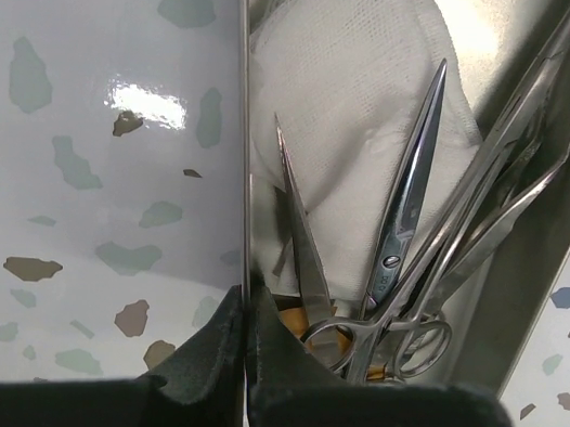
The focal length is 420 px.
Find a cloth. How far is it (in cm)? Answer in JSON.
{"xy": [349, 43], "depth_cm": 9.6}
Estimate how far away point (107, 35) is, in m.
0.11
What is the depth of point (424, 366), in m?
0.17
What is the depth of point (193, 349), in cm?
9.0
